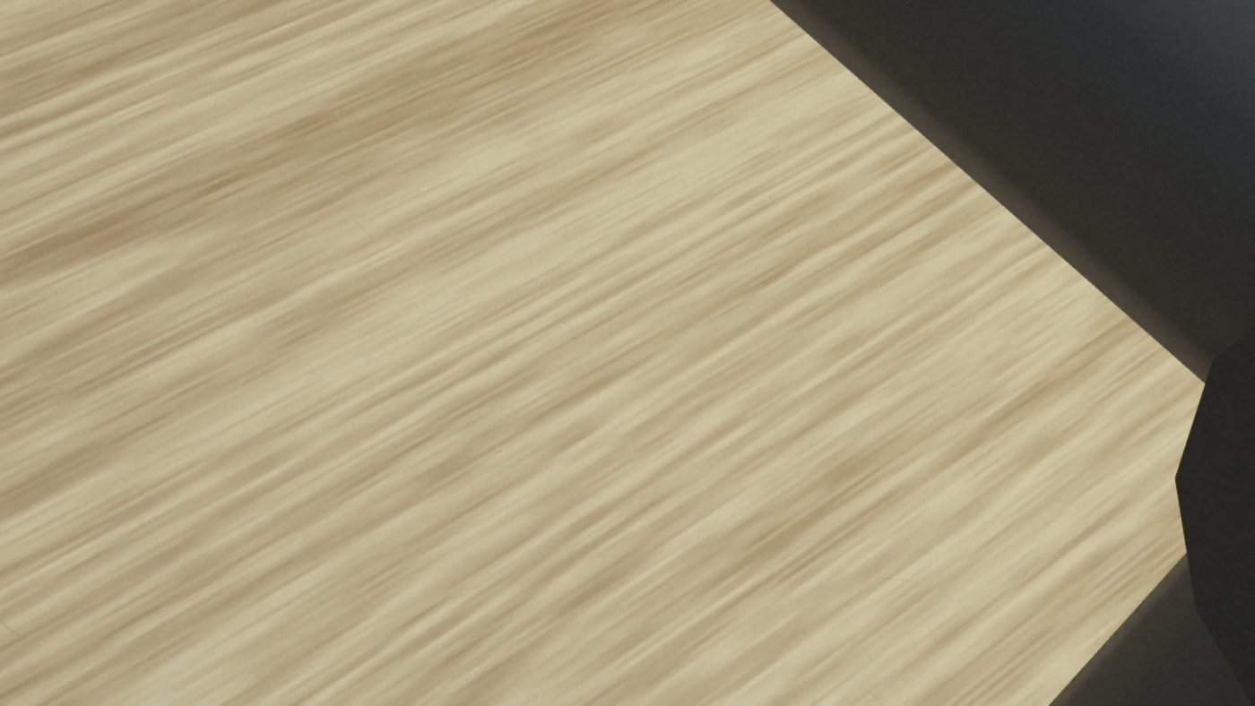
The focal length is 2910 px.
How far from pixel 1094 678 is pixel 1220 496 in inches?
2.68

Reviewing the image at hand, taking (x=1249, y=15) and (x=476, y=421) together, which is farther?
(x=476, y=421)

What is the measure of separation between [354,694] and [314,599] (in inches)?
1.16

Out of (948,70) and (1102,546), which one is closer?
(948,70)

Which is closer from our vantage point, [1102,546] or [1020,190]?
[1020,190]

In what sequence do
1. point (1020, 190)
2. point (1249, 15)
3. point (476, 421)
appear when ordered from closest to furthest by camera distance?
point (1249, 15), point (1020, 190), point (476, 421)

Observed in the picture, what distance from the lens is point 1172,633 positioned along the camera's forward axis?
1.236 ft

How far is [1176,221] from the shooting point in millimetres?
358

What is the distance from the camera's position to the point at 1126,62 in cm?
36.3

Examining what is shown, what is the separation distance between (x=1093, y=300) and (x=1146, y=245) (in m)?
0.531

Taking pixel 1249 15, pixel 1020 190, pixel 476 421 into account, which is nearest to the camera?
pixel 1249 15

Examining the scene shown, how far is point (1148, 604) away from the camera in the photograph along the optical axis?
15.45 inches

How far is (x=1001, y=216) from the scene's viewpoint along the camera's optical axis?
0.904m

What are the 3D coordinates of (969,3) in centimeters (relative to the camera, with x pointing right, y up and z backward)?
(4.5, 4.6, -38.3)

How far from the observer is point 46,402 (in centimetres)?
73.2

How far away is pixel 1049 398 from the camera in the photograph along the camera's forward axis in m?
0.851

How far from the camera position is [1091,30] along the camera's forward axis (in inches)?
14.48

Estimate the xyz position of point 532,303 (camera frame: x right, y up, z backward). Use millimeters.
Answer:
(-27, 14, -812)

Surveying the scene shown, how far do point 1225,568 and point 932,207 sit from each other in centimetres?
56.5

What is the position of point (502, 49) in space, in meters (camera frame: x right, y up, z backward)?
(-0.038, 0.092, -0.887)

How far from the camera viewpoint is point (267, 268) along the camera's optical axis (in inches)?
31.09

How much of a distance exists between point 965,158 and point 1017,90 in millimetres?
23

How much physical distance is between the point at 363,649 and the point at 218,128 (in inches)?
7.29
